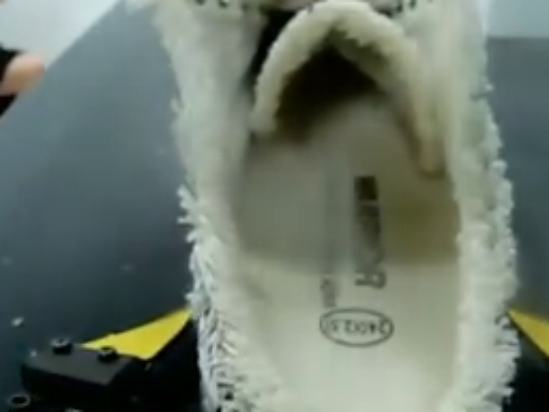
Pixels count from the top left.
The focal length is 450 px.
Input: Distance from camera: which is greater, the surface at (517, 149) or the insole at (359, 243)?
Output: the surface at (517, 149)
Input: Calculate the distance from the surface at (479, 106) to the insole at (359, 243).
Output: 4.7 centimeters
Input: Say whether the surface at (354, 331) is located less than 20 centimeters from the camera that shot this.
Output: yes
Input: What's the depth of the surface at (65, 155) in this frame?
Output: 22.3 centimeters
